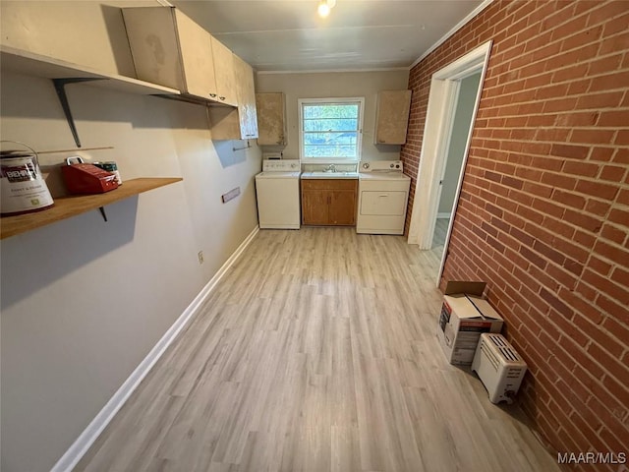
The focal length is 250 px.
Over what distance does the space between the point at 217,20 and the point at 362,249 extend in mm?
2732

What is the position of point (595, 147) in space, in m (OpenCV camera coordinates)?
(1.15, -0.36, 1.02)

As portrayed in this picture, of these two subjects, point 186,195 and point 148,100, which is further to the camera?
point 186,195

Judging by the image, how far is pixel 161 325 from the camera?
1794mm

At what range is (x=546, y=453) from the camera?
1.21 meters

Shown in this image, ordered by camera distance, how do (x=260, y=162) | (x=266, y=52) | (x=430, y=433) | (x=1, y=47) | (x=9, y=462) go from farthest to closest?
(x=260, y=162) → (x=266, y=52) → (x=430, y=433) → (x=9, y=462) → (x=1, y=47)

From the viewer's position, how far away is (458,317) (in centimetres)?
157

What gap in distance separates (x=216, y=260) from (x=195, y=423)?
154cm

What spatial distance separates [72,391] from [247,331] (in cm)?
101

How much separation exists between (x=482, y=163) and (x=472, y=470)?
1.80 m

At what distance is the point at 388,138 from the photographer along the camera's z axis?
12.3ft

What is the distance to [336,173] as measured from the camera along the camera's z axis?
13.0 feet

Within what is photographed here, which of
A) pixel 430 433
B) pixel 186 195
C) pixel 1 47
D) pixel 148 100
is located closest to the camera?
pixel 1 47

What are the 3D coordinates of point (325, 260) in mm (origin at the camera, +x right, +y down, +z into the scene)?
(139, 297, 3090)

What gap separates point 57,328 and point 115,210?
0.62 m

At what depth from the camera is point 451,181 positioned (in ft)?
13.9

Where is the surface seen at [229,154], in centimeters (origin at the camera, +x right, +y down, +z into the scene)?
(-99, -94, 291)

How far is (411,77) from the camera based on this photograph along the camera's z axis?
3607 mm

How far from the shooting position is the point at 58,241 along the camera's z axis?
1094mm

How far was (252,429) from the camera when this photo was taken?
1333mm

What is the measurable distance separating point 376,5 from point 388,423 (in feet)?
8.96

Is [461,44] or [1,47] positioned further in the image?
[461,44]

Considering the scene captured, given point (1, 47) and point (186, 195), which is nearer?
point (1, 47)
